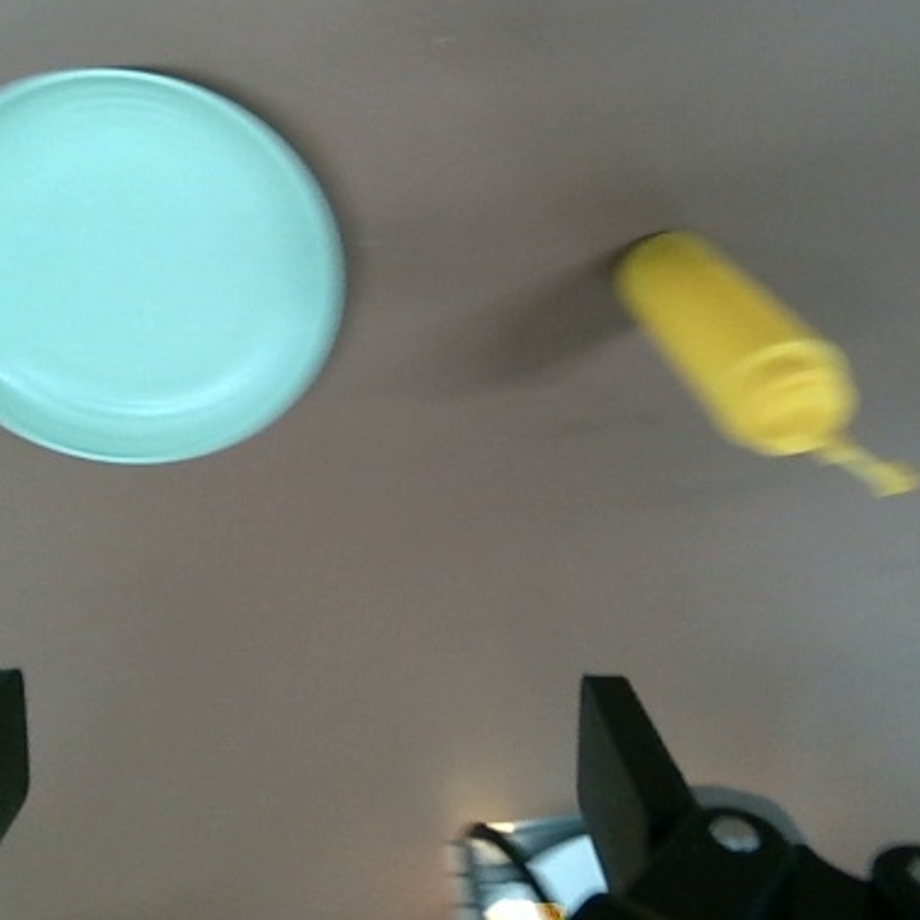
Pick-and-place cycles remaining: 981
Prompt: Forward gap along the gripper's axis between gripper tips and the yellow mustard bottle seen at <738, 344> (centimeters)?
Response: 22.0

Prompt: whats the distance gripper tips -> the mint-green plate seen at <118, 264>
[centimeters]
Response: 33.1

Prompt: How far to the left or right of where the gripper is pointing is the yellow mustard bottle seen at <738, 344> (centimeters)? Positive means right.
Response: 15.9

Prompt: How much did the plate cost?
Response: I can't tell the plate's price from what I see.

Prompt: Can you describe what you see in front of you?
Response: I see a plain grey-brown surface with a round mint-green plate on the left and a yellow squeeze bottle on the right. Dark gripper parts show at the lower edges of the view. Near the bottom there is also a partly hidden, shiny object with a dark cable-like strip across it.

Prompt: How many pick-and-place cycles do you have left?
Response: I have 981 pick-and-place cycles left.

